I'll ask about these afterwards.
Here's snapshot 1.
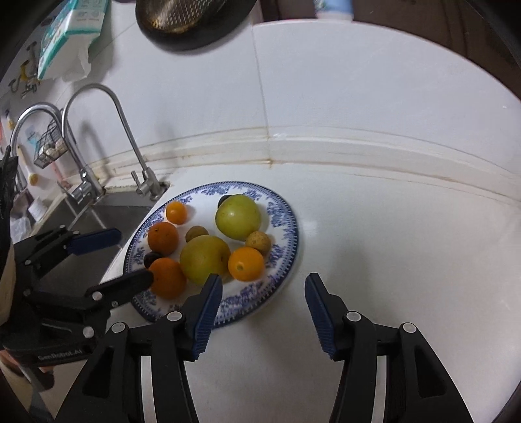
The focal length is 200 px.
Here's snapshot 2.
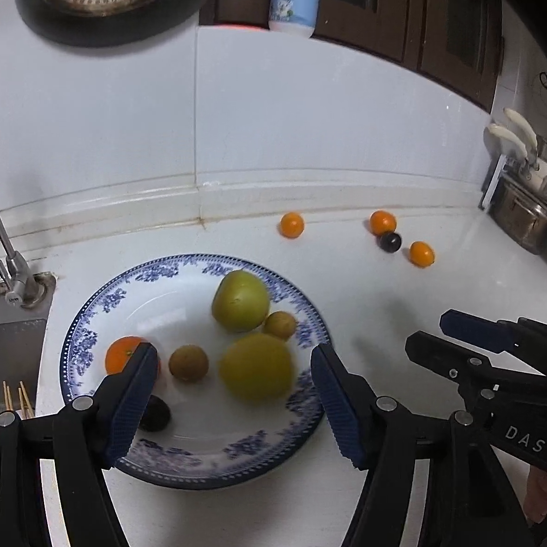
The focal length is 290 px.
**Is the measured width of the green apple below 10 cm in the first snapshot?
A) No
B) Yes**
B

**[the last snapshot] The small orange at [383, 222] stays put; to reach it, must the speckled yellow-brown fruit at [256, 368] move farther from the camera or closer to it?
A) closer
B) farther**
B

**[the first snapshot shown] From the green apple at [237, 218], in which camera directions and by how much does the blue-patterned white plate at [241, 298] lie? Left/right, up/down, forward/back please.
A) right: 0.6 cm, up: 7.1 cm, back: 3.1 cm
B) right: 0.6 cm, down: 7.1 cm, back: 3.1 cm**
B

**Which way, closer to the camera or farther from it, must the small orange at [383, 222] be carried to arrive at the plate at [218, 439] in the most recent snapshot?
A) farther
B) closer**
B

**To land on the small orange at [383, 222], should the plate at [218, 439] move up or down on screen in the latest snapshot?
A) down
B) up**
B

